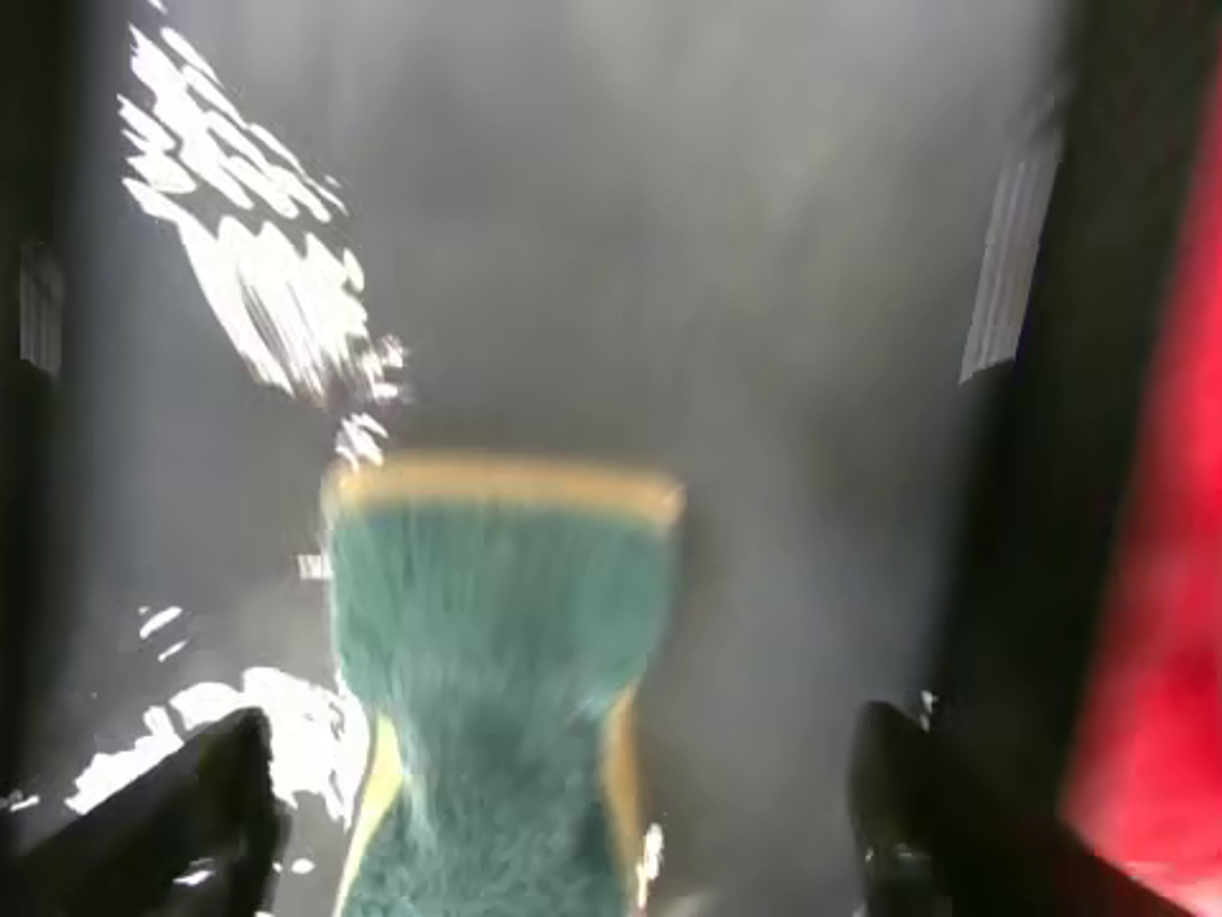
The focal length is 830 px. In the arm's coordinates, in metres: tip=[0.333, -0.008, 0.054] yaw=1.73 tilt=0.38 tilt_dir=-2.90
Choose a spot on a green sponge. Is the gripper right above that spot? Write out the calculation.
Green sponge: at (492, 676)
Spot straight below the gripper: (569, 655)
Error right in the image ≈ -0.013 m
Error up in the image ≈ -0.004 m
Image right, in the arm's axes = (cos(yaw), sin(yaw)) = (cos(1.73), sin(1.73)) = (-0.159, 0.987)
Image up, in the arm's axes = (-sin(yaw), cos(yaw)) = (-0.987, -0.159)
Move = error right × image right + error up × image up = -0.013 × (-0.159, 0.987) + (-0.004) × (-0.987, -0.159) = (0.006, -0.012) m
Goal = tip + move = (0.333, -0.008) + (0.006, -0.012) = (0.339, -0.020) m
Distance to move = √(0.006² + (-0.012)²) = 0.013 m
Lined up (within 0.02 m)? 0.013 < 0.02, so yes
